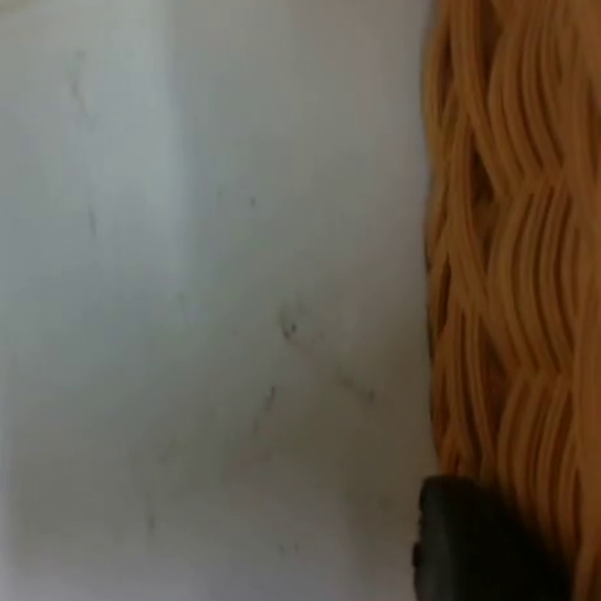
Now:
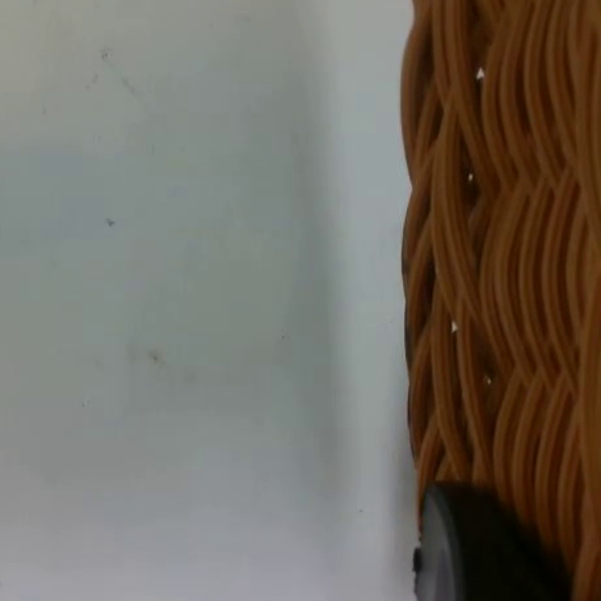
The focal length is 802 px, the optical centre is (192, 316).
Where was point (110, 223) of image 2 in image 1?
out of view
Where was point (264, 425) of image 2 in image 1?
out of view
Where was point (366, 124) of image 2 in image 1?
out of view
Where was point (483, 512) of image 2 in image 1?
on the gripper
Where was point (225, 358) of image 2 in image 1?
out of view
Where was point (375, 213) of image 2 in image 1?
out of view
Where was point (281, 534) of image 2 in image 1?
out of view
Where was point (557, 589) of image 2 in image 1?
on the gripper
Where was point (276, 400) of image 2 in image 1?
out of view
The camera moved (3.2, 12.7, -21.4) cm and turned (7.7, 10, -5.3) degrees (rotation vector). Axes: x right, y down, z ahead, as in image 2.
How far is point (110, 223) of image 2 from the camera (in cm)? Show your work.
Match in image 1: out of view, so can't triangulate
Depth by eye: about 33.4 cm
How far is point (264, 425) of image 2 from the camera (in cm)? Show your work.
Match in image 1: out of view, so can't triangulate
Depth by eye: about 35.4 cm
